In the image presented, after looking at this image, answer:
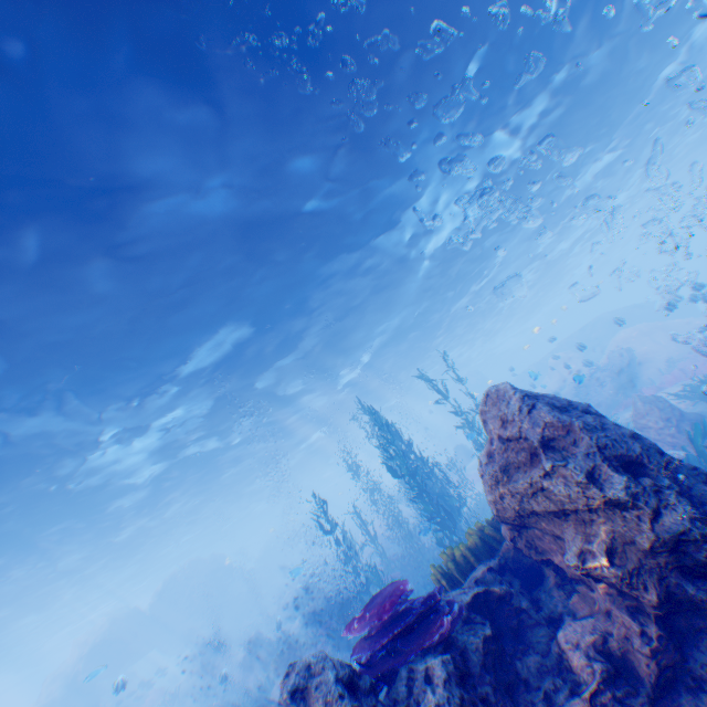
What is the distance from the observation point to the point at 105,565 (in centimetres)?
3030

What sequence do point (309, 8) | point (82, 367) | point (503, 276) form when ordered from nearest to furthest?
point (309, 8)
point (82, 367)
point (503, 276)

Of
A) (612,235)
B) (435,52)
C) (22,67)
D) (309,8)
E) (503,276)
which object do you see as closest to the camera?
(22,67)

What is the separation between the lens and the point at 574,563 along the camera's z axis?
13.3ft

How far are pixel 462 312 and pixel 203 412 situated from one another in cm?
2217

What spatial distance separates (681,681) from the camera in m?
3.62

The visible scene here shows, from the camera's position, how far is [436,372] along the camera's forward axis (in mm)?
46562

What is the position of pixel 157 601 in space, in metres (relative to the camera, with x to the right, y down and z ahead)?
(-18.10, 22.89, 32.62)

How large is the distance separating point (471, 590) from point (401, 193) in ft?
41.3

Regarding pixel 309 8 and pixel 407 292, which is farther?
pixel 407 292

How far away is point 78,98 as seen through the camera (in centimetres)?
625

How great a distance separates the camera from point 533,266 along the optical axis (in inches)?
1257

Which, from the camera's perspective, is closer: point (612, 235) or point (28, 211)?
point (28, 211)

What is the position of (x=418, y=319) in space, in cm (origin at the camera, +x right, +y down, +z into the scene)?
(470, -245, 2573)

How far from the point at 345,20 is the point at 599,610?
445 inches

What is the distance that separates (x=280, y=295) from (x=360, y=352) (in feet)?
36.5

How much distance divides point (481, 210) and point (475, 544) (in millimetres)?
16470

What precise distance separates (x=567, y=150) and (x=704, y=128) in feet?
69.5

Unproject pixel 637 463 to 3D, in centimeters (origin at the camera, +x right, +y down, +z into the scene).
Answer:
(333, 129, 414)

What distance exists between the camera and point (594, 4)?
446 inches

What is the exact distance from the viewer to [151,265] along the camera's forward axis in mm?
9734

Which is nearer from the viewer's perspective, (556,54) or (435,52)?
(435,52)

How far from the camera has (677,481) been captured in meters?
4.03
